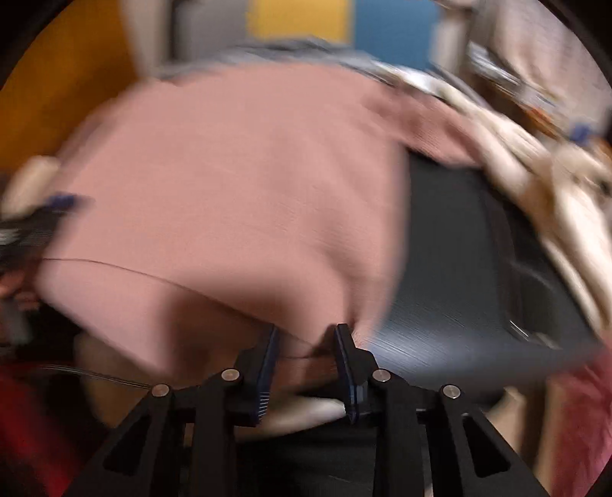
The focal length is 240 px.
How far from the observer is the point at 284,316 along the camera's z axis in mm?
129

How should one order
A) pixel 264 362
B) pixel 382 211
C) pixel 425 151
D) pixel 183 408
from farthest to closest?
pixel 425 151 > pixel 382 211 > pixel 264 362 > pixel 183 408

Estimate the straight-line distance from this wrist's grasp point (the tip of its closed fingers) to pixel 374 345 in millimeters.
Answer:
43

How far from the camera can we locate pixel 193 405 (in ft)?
0.208

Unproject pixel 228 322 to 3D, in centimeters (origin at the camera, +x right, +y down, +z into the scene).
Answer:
(-4.3, 3.1, 12.6)

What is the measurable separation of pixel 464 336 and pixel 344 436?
0.104 meters

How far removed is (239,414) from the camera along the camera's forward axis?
0.063 meters

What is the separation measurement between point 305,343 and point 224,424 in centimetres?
7.4

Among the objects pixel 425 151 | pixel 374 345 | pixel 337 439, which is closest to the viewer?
pixel 337 439

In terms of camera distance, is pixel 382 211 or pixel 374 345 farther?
pixel 382 211

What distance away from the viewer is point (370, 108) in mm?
255

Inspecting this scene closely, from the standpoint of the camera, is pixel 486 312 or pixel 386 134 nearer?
pixel 486 312

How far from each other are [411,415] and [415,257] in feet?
0.424

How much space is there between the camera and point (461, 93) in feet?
0.975

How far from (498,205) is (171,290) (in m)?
0.313

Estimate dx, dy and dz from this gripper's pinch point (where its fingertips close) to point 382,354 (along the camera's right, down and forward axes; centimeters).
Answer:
(4.6, 1.6, 0.3)

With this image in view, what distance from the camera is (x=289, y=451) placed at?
105 millimetres

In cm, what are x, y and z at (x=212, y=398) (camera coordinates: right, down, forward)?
(-3.0, 4.2, 6.4)

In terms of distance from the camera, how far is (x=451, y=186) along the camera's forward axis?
200 millimetres

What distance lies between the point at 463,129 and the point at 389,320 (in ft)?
0.918

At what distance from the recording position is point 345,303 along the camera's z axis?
13.9cm

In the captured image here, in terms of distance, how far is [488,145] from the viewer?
0.215m

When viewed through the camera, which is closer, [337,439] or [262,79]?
[337,439]

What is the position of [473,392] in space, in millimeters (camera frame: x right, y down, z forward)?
(114, 84, 114)

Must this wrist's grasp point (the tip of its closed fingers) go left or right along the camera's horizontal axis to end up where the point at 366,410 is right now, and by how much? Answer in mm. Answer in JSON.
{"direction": "right", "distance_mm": 18}

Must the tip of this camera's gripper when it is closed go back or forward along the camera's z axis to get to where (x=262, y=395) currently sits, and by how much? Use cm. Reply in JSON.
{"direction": "back", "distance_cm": 5.7}

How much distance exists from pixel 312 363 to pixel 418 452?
83 mm
